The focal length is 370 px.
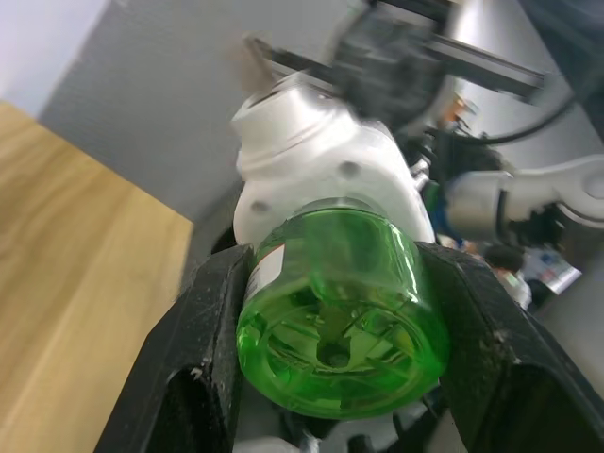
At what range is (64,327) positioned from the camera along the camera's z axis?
327 mm

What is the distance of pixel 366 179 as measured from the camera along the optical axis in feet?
0.34

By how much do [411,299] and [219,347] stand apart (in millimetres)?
35

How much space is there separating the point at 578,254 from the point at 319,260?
24.4 centimetres

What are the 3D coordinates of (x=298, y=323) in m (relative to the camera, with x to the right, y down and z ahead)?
(-0.001, 0.019, 0.073)

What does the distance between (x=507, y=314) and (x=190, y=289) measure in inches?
2.26

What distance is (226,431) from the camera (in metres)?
0.07

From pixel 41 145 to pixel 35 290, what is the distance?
23.5cm

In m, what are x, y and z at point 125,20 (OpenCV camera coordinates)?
(-0.293, -0.337, 0.614)

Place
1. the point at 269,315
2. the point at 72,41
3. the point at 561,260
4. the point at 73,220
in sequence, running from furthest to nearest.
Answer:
1. the point at 72,41
2. the point at 73,220
3. the point at 561,260
4. the point at 269,315

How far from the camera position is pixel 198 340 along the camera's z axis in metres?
0.06

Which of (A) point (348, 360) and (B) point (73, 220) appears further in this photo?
(B) point (73, 220)

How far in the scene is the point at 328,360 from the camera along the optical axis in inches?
3.08

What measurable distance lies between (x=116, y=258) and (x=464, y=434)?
440mm

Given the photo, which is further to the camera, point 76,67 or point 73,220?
point 76,67

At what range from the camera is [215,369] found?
0.199 ft

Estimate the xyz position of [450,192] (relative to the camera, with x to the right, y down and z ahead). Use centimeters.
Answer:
(12.7, -2.7, 31.9)

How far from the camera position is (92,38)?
620 mm

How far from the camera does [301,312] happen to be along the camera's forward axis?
0.07m

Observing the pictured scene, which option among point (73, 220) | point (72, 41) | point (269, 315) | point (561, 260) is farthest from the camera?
point (72, 41)

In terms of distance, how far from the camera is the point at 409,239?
0.284ft

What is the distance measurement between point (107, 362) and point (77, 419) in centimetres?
5.6

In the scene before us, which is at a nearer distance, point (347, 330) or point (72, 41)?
point (347, 330)
